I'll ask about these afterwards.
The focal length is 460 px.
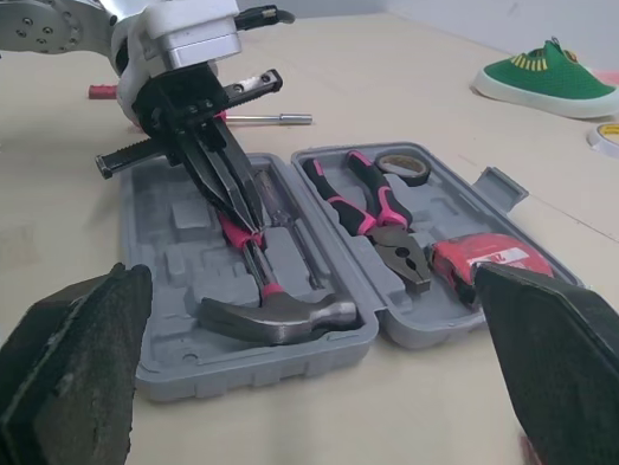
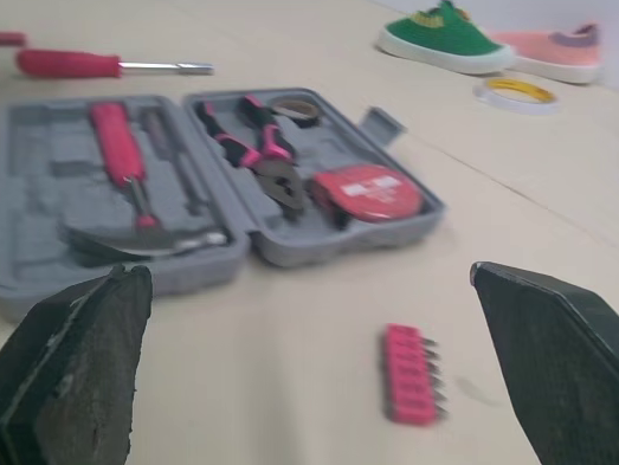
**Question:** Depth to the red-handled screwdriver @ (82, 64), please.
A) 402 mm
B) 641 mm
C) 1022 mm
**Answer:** A

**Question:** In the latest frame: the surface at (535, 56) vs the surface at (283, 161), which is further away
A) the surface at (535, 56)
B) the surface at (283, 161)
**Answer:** A

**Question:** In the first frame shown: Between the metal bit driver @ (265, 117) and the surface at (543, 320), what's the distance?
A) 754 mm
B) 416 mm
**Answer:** B

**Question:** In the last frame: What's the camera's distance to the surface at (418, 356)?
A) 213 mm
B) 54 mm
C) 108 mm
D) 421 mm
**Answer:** A

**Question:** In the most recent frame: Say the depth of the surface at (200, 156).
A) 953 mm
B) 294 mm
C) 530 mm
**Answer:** B

